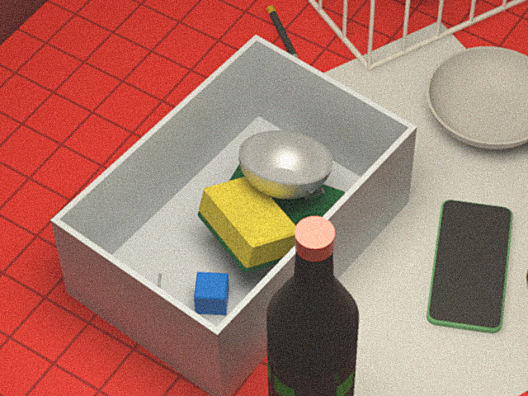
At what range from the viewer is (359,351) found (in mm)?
1345

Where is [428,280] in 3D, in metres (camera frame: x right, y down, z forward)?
(0.163, 0.081, 1.395)

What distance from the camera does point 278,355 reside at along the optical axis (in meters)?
1.151

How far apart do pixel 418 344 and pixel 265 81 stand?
1.064 ft

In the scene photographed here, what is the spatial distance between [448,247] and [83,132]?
0.412 metres

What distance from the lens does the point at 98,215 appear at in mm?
1353

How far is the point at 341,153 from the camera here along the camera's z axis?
1.467 m

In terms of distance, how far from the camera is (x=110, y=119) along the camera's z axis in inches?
60.23

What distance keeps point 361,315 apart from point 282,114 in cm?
24.8

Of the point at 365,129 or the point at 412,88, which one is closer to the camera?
the point at 365,129

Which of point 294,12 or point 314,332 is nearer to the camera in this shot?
point 314,332

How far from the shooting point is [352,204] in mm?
1324

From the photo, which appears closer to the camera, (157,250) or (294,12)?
(157,250)

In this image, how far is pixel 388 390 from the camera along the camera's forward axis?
131.9 cm

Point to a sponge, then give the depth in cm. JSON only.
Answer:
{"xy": [247, 223], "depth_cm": 133.6}

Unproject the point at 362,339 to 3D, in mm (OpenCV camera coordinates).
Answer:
(95, 136, 1354)

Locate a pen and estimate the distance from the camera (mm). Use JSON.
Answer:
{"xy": [281, 31], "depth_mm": 1595}

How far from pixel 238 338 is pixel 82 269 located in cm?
17.1

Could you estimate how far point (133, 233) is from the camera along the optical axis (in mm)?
1429
